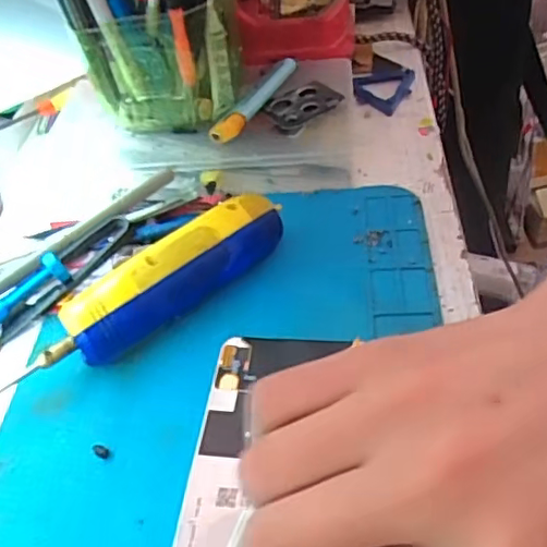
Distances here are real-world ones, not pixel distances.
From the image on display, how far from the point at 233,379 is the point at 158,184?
129 millimetres

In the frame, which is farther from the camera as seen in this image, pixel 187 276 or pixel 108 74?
pixel 108 74

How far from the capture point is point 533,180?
4.627ft

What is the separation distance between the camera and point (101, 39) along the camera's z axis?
13.09 inches

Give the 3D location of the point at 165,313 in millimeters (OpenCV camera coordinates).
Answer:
(-51, 18, 297)

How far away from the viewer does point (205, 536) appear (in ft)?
0.805

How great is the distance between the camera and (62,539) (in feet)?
0.833

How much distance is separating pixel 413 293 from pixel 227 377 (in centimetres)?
9.8

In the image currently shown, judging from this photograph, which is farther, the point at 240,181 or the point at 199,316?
the point at 240,181

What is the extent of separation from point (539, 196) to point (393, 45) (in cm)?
104.2

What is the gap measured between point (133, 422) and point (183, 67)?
193 mm

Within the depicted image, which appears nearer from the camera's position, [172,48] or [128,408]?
[128,408]

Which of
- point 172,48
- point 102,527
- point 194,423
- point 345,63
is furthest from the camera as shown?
point 345,63

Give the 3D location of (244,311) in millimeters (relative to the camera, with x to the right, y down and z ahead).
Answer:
(-14, 17, 306)

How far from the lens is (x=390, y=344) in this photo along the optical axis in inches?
8.12

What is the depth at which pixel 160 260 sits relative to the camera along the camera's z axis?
11.65 inches

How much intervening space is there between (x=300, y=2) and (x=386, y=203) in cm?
17.4

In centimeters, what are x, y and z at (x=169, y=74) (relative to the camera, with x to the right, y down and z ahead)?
(-6.0, -11.5, 35.0)

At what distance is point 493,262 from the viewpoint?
1.037 m

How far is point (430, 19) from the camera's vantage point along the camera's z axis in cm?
53.2

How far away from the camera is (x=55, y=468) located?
0.900 ft

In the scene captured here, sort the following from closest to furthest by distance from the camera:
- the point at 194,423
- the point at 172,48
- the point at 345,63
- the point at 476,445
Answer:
1. the point at 476,445
2. the point at 194,423
3. the point at 172,48
4. the point at 345,63
